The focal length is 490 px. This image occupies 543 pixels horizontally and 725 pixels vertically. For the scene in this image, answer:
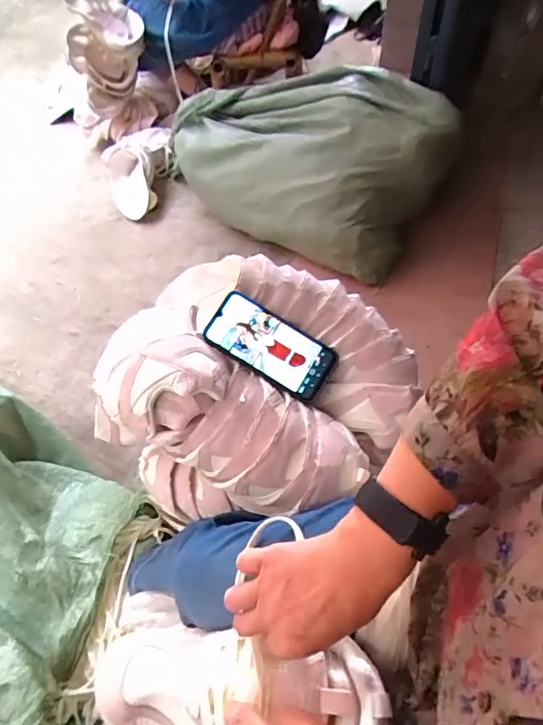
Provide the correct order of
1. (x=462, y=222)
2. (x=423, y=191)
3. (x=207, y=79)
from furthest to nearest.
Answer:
(x=207, y=79) > (x=462, y=222) > (x=423, y=191)

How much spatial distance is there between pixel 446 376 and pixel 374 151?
2.978ft

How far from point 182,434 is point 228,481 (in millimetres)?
78

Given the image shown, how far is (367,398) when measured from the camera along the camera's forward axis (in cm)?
63.1

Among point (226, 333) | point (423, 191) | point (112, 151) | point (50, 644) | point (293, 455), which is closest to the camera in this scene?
point (293, 455)

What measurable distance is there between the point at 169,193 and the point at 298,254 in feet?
1.850

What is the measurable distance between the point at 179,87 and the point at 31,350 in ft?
3.313

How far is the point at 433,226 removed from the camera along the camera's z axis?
1324 mm

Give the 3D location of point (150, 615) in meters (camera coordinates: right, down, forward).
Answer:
(-0.146, 0.305, 0.596)

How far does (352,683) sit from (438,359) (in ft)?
2.890

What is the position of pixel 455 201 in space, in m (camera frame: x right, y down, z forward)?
(0.516, -0.450, 1.366)

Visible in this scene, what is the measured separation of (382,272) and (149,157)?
2.820 feet

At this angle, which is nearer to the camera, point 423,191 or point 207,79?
point 423,191

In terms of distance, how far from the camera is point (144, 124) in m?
1.634

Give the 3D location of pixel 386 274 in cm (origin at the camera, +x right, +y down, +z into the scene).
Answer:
(29.9, -22.7, 126.6)

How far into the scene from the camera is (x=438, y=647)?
391 mm

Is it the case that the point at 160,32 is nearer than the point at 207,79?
Yes

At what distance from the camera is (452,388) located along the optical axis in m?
0.322

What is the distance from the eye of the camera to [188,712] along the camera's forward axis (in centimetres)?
38.7

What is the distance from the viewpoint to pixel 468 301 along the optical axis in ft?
4.145

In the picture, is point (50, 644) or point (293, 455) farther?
point (50, 644)

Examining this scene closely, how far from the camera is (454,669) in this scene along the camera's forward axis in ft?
1.104

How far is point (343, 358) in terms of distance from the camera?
0.644 metres
